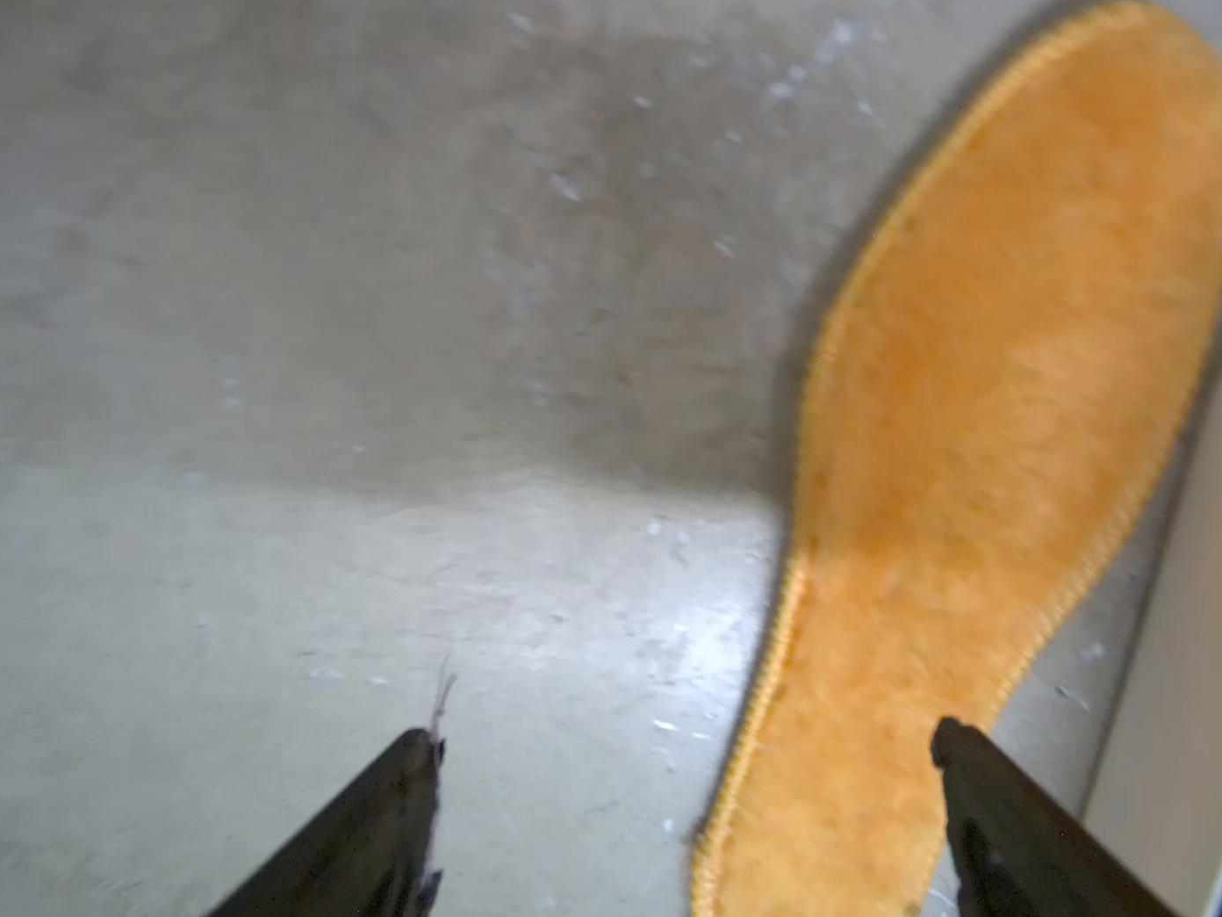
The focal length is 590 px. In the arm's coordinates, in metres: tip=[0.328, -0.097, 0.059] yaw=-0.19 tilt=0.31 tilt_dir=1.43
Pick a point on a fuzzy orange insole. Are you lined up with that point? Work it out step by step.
Fuzzy orange insole: pixel (1010, 350)
Spot straight below the gripper: (700, 617)
Error right in the image ≈ 0.066 m
Error up in the image ≈ 0.061 m
Image right, in the arm's axes = (cos(yaw), sin(yaw)) = (cos(-0.19), sin(-0.19)) = (0.982, -0.189)
Image up, in the arm's axes = (-sin(yaw), cos(yaw)) = (0.189, 0.982)
Move = error right * image right + error up * image up = 0.066 * (0.982, -0.189) + 0.061 * (0.189, 0.982) = (0.076, 0.047) m
Target = tip + move = (0.328, -0.097) + (0.076, 0.047) = (0.404, -0.050) m
Distance to move = sqrt(0.076^2 + 0.047^2) = 0.089 m
Lined up (within 0.02 m)? 0.089 >= 0.02, so no
